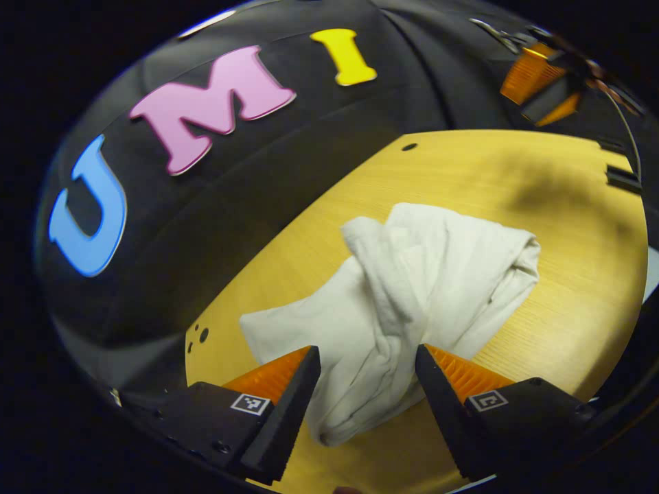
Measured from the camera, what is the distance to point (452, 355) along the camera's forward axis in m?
0.104

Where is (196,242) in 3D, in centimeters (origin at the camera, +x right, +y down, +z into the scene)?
(-33.8, -1.4, 48.3)

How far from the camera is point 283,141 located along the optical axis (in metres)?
0.506

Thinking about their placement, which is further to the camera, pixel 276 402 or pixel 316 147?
pixel 316 147

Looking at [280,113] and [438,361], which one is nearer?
[438,361]

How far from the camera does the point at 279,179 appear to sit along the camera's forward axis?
55.0cm

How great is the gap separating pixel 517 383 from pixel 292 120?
0.658m

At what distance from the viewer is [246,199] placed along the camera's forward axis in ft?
1.720

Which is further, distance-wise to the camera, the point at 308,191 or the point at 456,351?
the point at 308,191

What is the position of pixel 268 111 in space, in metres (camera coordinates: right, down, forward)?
(-0.175, -0.390, 0.449)

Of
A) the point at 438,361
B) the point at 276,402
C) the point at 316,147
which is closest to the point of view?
the point at 276,402

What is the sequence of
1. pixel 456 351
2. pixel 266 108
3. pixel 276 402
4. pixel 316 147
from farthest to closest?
pixel 316 147 → pixel 266 108 → pixel 456 351 → pixel 276 402

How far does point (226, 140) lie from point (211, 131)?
0.053m

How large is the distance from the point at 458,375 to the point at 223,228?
0.567 meters

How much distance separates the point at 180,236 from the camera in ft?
1.481

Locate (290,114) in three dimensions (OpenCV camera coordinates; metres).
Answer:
(-0.122, -0.396, 0.482)

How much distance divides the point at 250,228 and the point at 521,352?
0.602 meters

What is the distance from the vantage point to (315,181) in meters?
0.607

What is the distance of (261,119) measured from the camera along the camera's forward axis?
1.484 ft

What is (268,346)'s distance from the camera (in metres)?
0.204

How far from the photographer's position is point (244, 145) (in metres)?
0.461

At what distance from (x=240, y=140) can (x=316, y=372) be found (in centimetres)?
55.2

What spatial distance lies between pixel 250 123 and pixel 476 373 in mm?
626
